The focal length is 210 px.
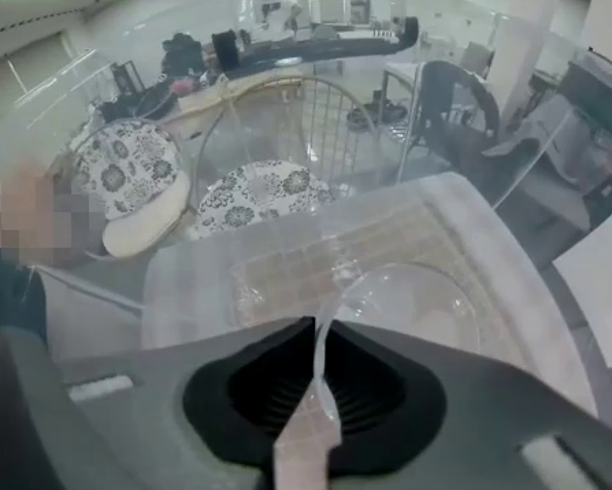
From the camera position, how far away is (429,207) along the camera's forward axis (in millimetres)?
313

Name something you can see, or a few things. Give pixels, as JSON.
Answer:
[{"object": "transparent plastic cup", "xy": [416, 301]}]

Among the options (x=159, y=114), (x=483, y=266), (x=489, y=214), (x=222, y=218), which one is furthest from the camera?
(x=159, y=114)

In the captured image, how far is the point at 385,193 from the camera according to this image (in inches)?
13.23

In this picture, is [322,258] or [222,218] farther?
[222,218]

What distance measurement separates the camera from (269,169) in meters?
0.622

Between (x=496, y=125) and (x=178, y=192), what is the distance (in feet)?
4.788

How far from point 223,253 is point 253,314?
10.7cm

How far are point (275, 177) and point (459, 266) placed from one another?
538mm

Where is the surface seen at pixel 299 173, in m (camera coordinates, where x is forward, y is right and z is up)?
(0.604, -0.022, 0.219)

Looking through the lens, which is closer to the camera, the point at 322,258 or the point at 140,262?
the point at 322,258

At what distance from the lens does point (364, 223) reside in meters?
0.313

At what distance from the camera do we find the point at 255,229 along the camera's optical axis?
1.085 feet

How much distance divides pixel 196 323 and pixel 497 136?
1351mm

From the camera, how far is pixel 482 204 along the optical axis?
30.1 centimetres

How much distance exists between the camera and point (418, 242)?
0.946 feet

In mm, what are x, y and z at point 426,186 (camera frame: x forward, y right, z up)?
(333, 222, 103)

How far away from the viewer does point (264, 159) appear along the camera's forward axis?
639 millimetres
